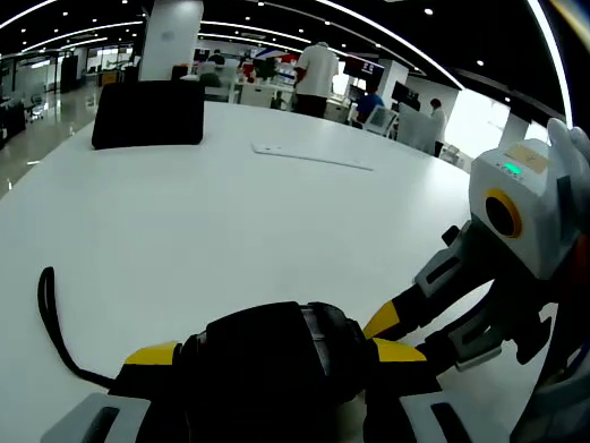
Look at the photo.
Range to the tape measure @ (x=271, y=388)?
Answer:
Roughly 7 cm.
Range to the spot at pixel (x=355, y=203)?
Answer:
Roughly 37 cm.
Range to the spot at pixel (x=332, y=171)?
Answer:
Roughly 46 cm.
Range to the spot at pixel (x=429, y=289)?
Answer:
Roughly 15 cm.
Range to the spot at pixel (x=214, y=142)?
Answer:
Roughly 44 cm.
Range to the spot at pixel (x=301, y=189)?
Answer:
Roughly 36 cm.
